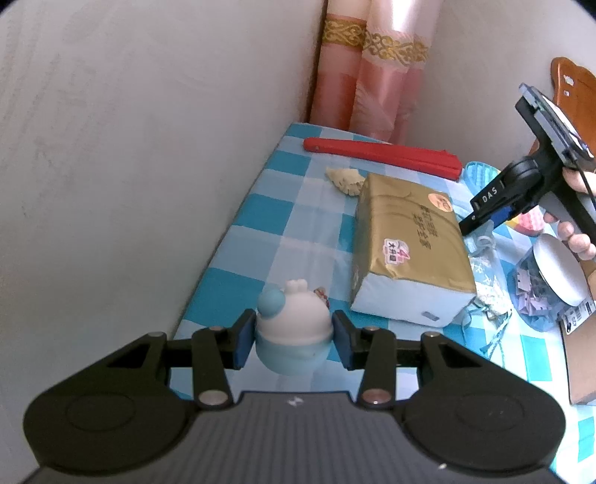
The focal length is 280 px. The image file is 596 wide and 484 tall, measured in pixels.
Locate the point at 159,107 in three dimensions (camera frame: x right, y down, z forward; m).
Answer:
(-0.067, -0.070, 0.112)

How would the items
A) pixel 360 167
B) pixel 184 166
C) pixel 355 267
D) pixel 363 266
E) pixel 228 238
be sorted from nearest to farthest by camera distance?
pixel 184 166, pixel 363 266, pixel 355 267, pixel 228 238, pixel 360 167

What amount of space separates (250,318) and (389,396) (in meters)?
0.08

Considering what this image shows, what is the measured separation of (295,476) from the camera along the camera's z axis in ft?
0.12

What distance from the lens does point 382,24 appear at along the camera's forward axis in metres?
0.36

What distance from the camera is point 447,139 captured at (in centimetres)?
100.1

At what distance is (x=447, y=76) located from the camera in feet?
2.67

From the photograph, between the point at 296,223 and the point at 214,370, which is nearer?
the point at 214,370

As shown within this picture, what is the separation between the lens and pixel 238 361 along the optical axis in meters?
0.10

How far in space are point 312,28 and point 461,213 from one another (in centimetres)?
40.3

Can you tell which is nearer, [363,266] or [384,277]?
[384,277]

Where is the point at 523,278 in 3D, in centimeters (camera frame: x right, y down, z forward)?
(26.6, 3.3, 24.1)

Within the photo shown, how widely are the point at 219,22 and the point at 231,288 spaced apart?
203 mm

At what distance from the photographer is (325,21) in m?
0.43

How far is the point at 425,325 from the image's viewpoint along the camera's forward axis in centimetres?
22.2

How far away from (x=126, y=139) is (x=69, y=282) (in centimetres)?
6.4

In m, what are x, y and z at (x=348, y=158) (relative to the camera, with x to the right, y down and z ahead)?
(0.080, -0.138, 0.401)

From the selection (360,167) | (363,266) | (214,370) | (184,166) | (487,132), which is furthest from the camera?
(487,132)

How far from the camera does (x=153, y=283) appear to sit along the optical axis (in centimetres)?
15.4

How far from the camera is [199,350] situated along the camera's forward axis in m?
0.08

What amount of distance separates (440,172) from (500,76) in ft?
2.85

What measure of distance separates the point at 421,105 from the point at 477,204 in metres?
0.94
